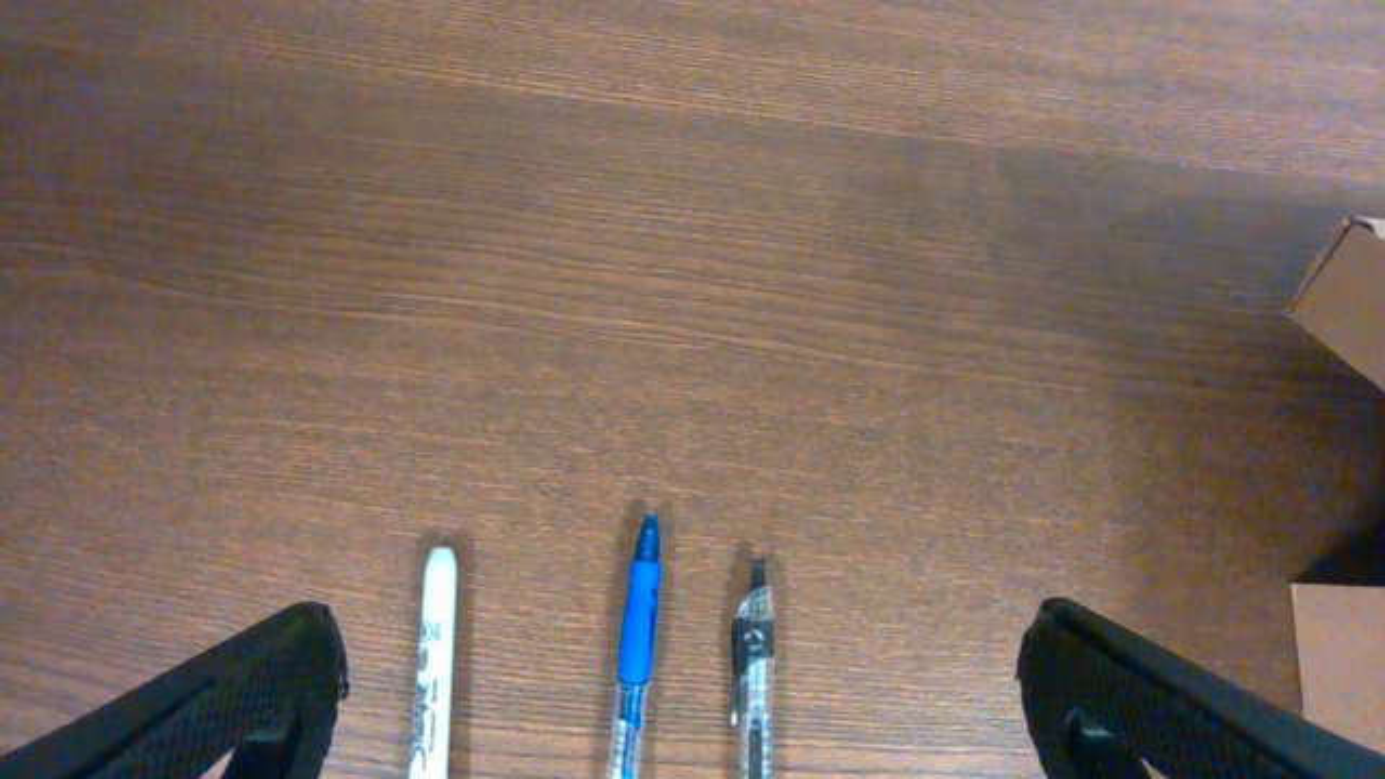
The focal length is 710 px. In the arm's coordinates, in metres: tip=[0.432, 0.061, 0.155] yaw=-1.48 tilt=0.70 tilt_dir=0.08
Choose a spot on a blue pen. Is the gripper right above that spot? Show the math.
Blue pen: at (645, 570)
Where the gripper would land: (682, 596)
Error right in the image ≈ -0.013 m
Error up in the image ≈ 0.009 m
Image right, in the arm's axes = (cos(yaw), sin(yaw)) = (cos(-1.48), sin(-1.48)) = (0.091, -0.996)
Image up, in the arm's axes = (-sin(yaw), cos(yaw)) = (0.996, 0.091)
Move = error right × image right + error up × image up = -0.013 × (0.091, -0.996) + 0.009 × (0.996, 0.091) = (0.008, 0.014) m
Goal = tip + move = (0.432, 0.061) + (0.008, 0.014) = (0.440, 0.075) m
Length of the move = √(0.008² + 0.014²) = 0.016 m
Lined up (within 0.02 m)? 0.016 < 0.02, so yes
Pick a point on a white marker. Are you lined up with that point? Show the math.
White marker: at (440, 574)
Where the gripper would land: (682, 596)
Error right in the image ≈ -0.085 m
Error up in the image ≈ 0.006 m
Image right, in the arm's axes = (cos(yaw), sin(yaw)) = (cos(-1.48), sin(-1.48)) = (0.091, -0.996)
Image up, in the arm's axes = (-sin(yaw), cos(yaw)) = (0.996, 0.091)
Move = error right × image right + error up × image up = -0.085 × (0.091, -0.996) + 0.006 × (0.996, 0.091) = (-0.002, 0.085) m
Goal = tip + move = (0.432, 0.061) + (-0.002, 0.085) = (0.430, 0.146) m
Length of the move = √((-0.002)² + 0.085²) = 0.085 m
Lined up (within 0.02 m)? 0.085 ≥ 0.02, so no
